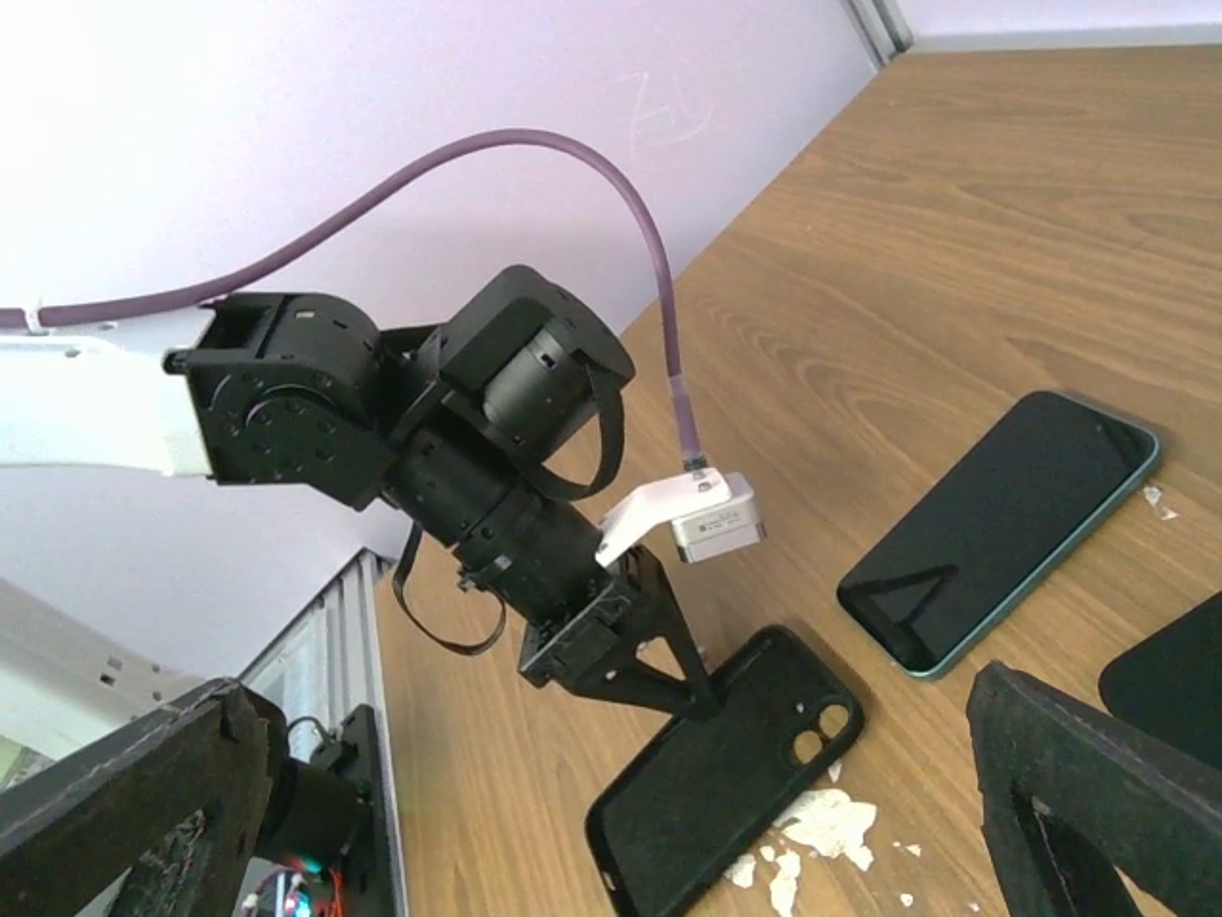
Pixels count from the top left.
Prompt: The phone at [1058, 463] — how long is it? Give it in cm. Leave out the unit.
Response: 14.7

